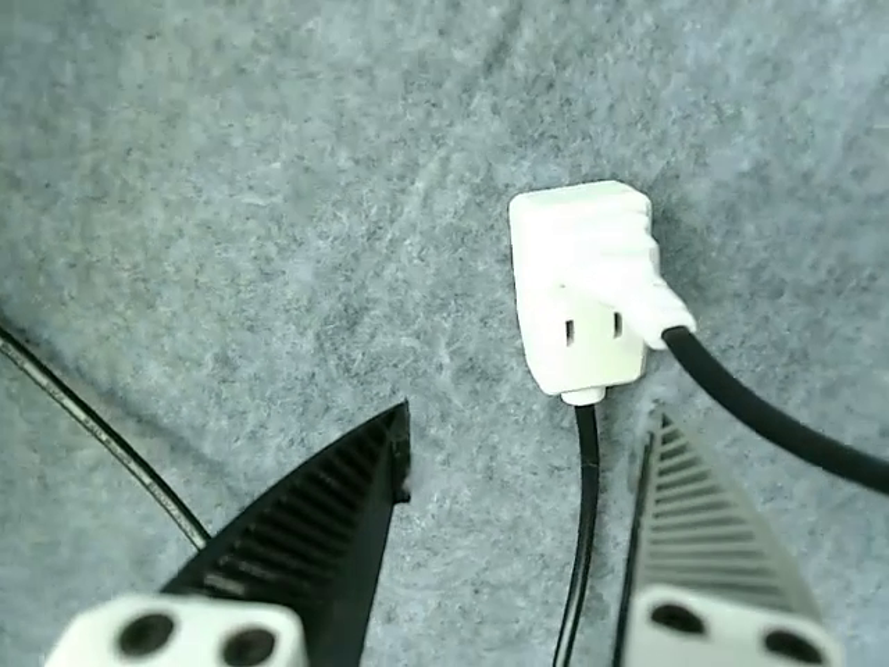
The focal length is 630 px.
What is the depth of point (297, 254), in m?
0.17
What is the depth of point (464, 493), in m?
0.20
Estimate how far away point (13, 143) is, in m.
0.16
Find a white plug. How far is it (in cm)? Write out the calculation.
Position in the image: (593, 299)
Opposite edges: (554, 189), (626, 383)
Apparent span = √((626 − 554)² + (383 − 189)²) = 207 px
True span ≈ 5.1 cm
Depth = focal length × true span / apparent span = 630 × 5.1 / 207 = 15.5 cm
